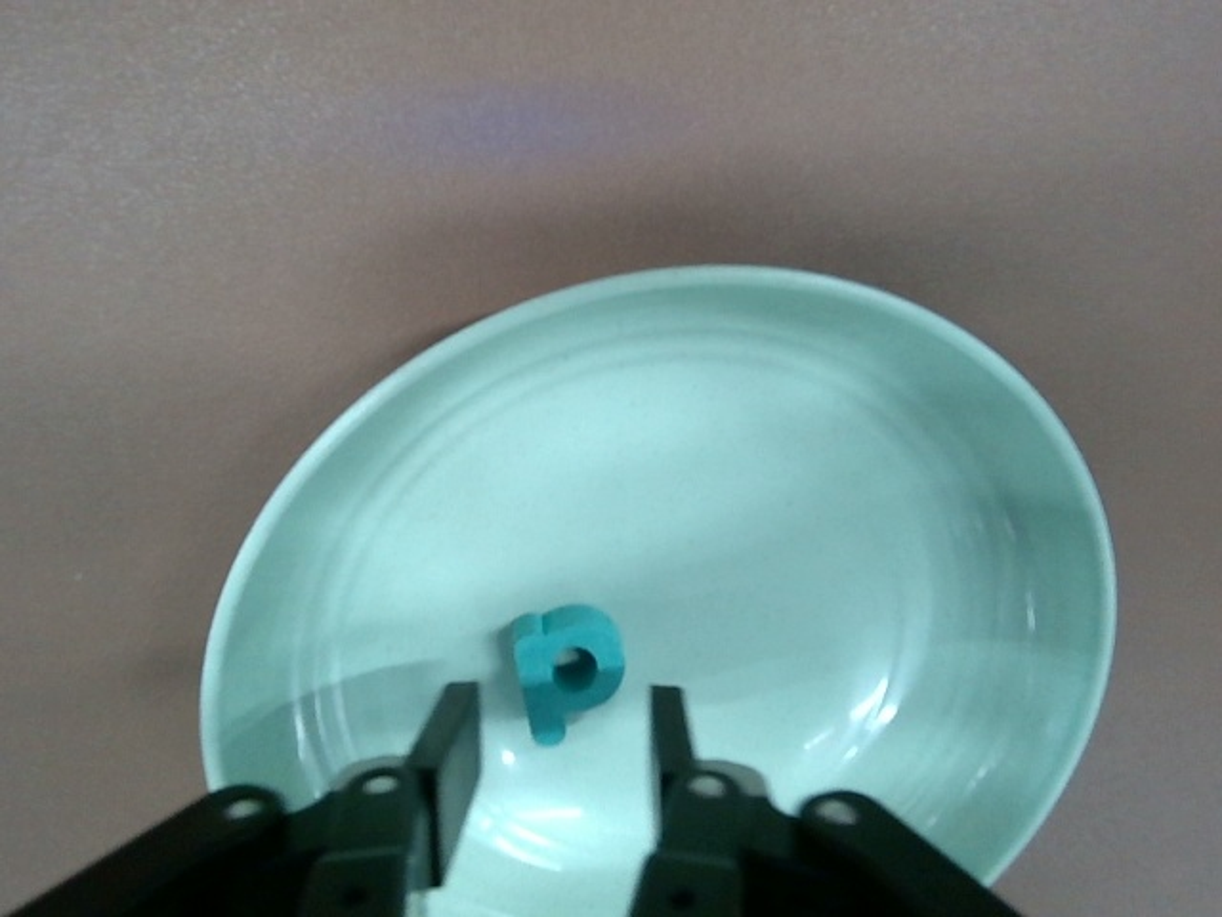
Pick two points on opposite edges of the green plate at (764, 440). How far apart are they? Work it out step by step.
True size ≈ 18.3 cm
Edges: (210, 632), (1111, 549)
Size in pixels = √((1111 − 210)² + (632 − 549)²) = 905 px
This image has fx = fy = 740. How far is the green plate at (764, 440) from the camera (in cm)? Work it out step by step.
Distance from the camera = focal length × true size / size in pixels = 740 × 18.3 / 905 = 15.0 cm
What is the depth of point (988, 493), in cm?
16.4
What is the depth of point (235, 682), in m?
0.143
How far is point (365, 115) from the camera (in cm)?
13.7
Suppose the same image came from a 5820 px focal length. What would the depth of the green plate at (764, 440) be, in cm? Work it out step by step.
Distance from the camera = focal length × true size / size in pixels = 5820 × 18.3 / 905 = 117.7 cm
